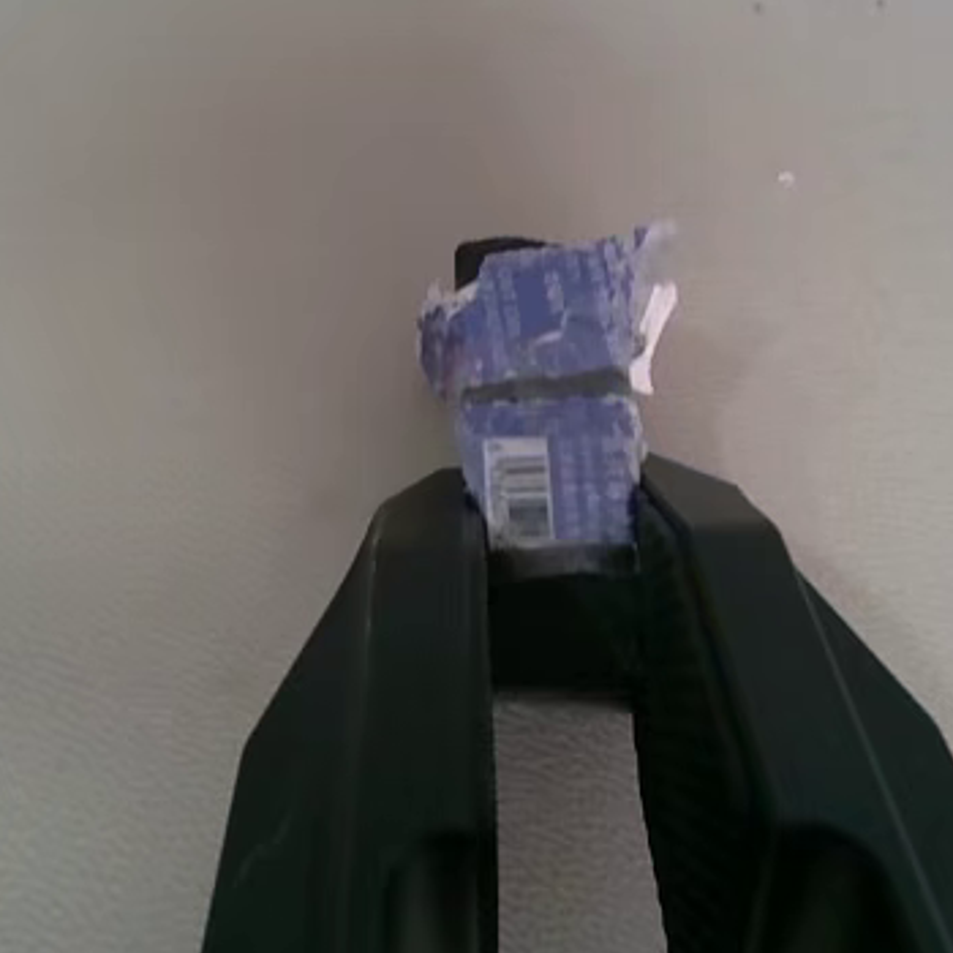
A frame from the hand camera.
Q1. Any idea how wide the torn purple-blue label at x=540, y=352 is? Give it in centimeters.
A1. ~1.9cm

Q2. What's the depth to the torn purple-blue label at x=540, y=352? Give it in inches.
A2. ~3.6in

